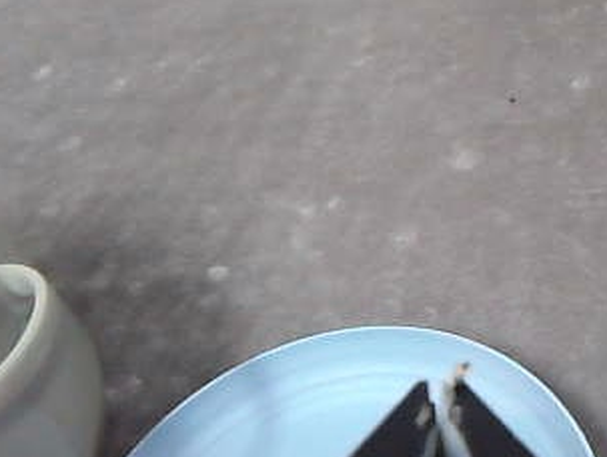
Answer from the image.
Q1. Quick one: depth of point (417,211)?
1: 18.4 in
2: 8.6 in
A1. 1: 18.4 in

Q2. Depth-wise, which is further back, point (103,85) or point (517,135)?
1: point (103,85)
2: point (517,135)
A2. 1: point (103,85)

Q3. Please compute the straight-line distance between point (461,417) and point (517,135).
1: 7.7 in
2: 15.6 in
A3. 2: 15.6 in

